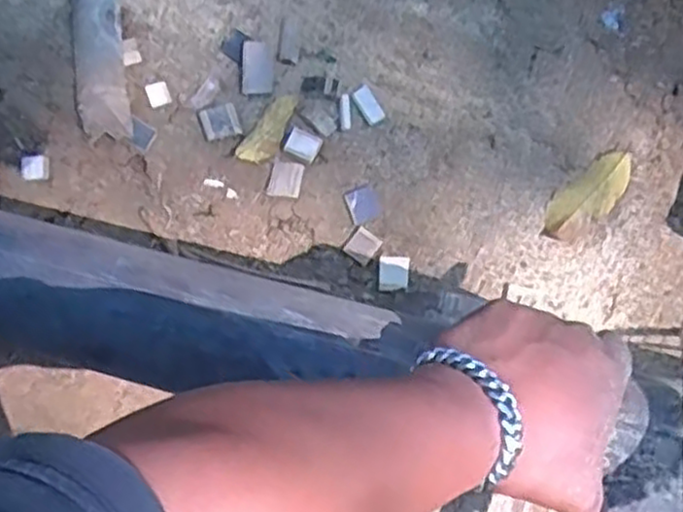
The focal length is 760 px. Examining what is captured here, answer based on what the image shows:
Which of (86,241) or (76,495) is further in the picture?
(86,241)

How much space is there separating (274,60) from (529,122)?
237 millimetres

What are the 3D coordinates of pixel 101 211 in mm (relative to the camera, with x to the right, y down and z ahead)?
(-209, -39, 655)

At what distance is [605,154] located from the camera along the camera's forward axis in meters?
0.681

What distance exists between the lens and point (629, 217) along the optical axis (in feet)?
2.210

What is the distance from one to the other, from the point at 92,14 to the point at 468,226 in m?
0.384

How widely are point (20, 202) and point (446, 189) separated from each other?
0.375 m

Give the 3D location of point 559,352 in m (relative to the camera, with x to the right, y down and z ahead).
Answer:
(0.114, 0.050, 0.401)

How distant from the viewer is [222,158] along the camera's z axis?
0.668m

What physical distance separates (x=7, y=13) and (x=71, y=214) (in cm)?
20.5

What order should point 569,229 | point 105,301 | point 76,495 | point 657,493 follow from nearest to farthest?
point 76,495 → point 657,493 → point 105,301 → point 569,229

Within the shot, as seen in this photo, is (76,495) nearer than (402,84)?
Yes

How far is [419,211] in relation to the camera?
666 millimetres

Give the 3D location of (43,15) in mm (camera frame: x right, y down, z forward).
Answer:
(-275, -222, 693)

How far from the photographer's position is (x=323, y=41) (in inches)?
27.74

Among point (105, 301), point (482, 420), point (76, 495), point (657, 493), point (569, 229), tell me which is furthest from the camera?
point (569, 229)

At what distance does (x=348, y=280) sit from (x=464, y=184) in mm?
135

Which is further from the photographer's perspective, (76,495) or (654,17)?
(654,17)

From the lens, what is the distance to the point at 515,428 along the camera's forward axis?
36.8cm

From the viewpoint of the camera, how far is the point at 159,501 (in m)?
0.211

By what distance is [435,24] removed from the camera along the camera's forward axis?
0.706 metres

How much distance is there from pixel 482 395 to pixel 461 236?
0.303m

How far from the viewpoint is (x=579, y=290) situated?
2.146ft
